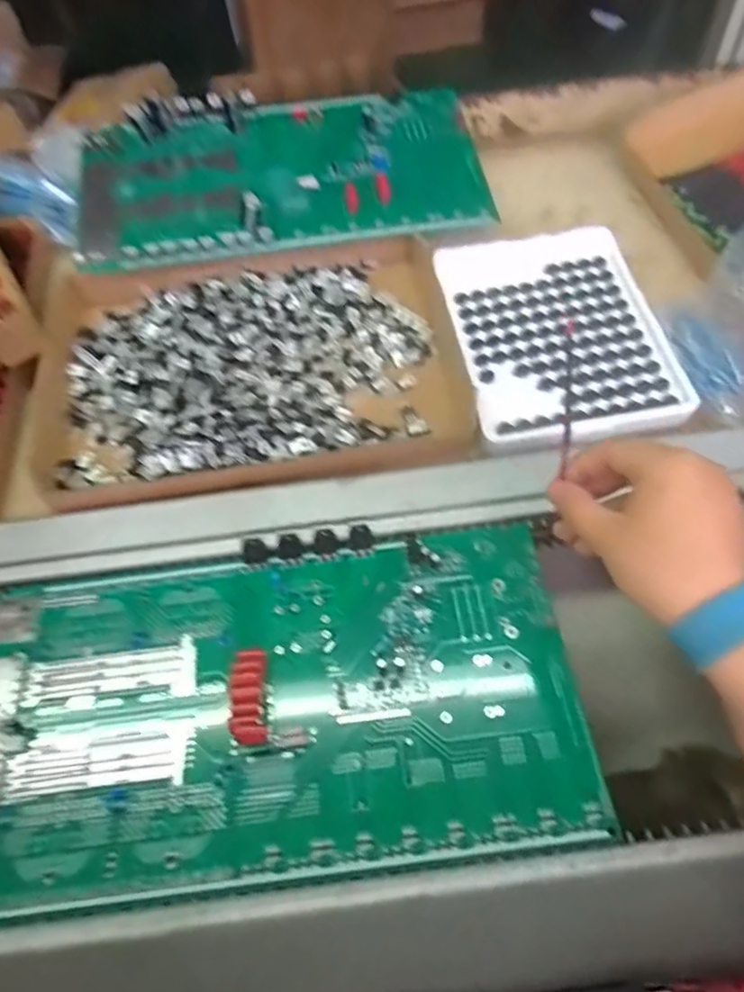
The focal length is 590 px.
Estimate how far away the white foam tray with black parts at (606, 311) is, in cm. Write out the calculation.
Opposite edges: (538, 234), (599, 439)
Real size ~ 16.9 cm
Apparent size = sqrt((599 - 538)**2 + (439 - 234)**2) = 214 px
Distance = focal length * real size / apparent size = 590 * 16.9 / 214 = 46.6 cm
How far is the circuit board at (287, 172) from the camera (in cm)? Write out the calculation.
Opposite edges: (77, 203), (478, 156)
Real size ~ 36.8 cm
Apparent size = sqrt((478 - 77)**2 + (203 - 156)**2) = 404 px
Distance = focal length * real size / apparent size = 590 * 36.8 / 404 = 53.7 cm
